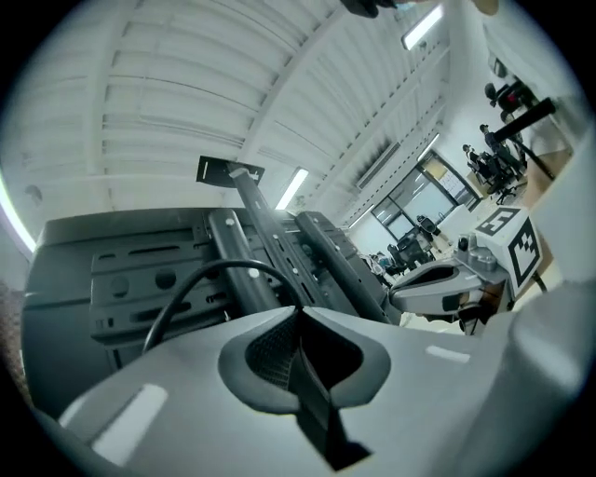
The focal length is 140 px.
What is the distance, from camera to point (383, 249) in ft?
15.458

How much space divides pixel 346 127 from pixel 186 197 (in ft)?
7.957

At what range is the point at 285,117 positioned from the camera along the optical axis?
49.71 inches

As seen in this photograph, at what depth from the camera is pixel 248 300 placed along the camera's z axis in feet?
0.516

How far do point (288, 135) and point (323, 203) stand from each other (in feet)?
6.362

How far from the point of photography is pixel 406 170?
377.6cm

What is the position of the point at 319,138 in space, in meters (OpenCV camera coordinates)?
(0.329, -1.443, 1.711)

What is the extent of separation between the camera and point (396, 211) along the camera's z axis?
4358 mm

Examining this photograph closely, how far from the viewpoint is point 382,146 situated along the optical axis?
8.096 ft

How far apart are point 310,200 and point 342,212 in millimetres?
1638

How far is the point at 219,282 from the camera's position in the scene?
0.176m

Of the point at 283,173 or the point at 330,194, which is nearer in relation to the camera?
the point at 283,173

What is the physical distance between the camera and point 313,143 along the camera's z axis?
5.734 feet

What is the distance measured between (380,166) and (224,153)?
297.1cm

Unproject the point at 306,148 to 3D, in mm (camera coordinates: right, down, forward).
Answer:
(145, -1296, 1768)

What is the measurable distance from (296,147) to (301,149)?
9.1 centimetres

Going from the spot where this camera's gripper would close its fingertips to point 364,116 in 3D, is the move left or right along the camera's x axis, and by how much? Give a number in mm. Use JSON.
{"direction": "right", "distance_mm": 1066}

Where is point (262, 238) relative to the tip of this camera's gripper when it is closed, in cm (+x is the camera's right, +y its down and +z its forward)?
(-8.1, -5.6, 18.0)

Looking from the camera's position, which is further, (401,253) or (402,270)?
(402,270)

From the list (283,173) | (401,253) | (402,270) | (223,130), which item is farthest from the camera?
(402,270)

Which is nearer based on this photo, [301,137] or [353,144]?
[301,137]

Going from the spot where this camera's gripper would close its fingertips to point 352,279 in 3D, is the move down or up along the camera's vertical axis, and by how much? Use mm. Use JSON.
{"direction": "down", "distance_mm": 34}

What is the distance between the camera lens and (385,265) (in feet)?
11.266

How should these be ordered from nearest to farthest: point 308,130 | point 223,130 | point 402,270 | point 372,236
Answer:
1. point 223,130
2. point 308,130
3. point 402,270
4. point 372,236

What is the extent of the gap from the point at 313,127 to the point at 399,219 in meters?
4.518

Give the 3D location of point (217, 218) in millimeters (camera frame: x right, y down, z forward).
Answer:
(-130, -36, 211)

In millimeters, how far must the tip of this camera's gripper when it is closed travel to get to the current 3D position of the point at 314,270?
203
